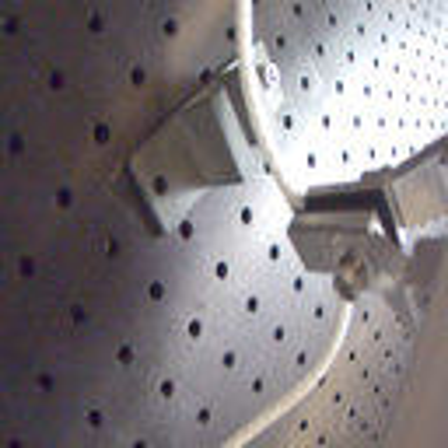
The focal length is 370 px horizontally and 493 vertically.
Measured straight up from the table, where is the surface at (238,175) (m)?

0.027 m.

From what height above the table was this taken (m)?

0.141 m.

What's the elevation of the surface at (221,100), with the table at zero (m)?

0.029 m.

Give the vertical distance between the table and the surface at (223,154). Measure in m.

0.023 m.

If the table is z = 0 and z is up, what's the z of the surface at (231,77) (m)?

0.020 m.

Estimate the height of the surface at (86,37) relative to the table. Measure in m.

0.000 m.

